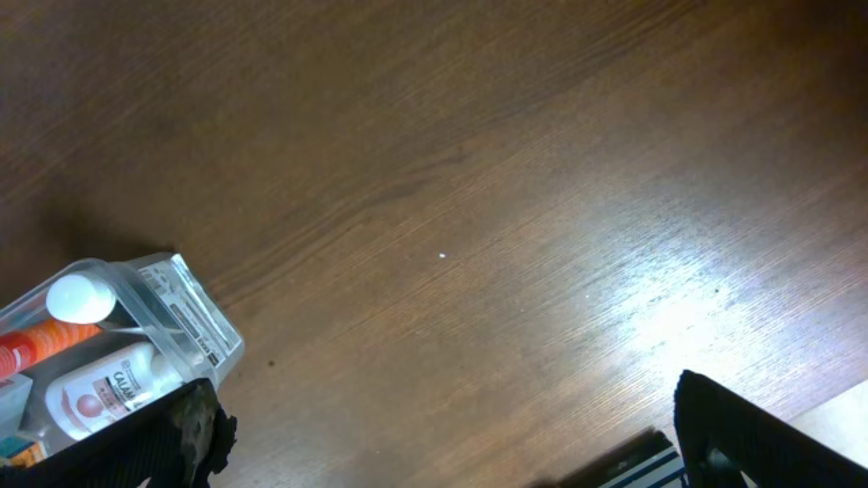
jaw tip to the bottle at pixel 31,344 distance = 347mm
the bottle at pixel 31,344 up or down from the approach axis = down
